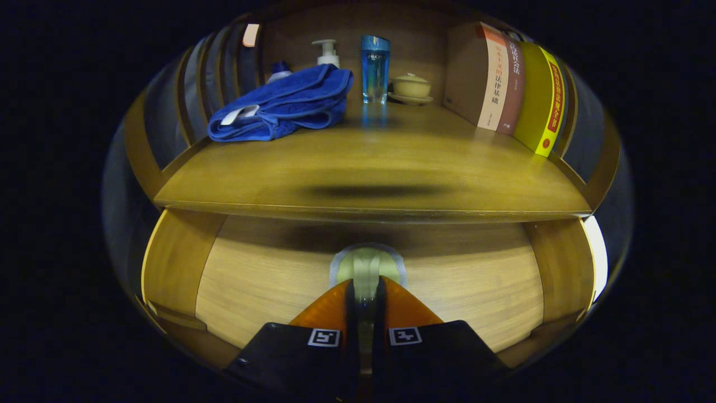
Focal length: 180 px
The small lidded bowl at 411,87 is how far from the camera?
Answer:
The small lidded bowl at 411,87 sits about 262 mm away.
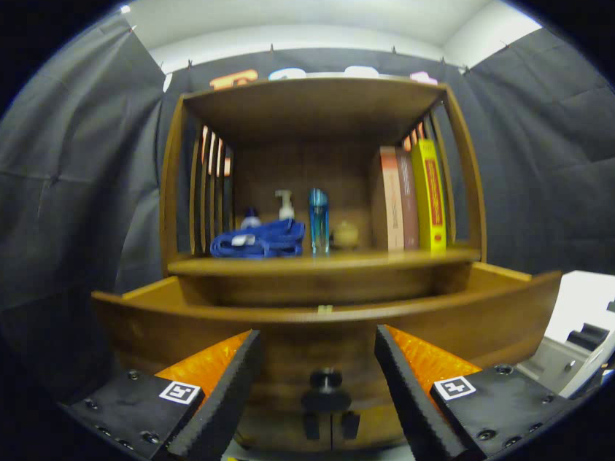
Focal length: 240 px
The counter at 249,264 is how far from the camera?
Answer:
The counter at 249,264 sits about 414 mm away.
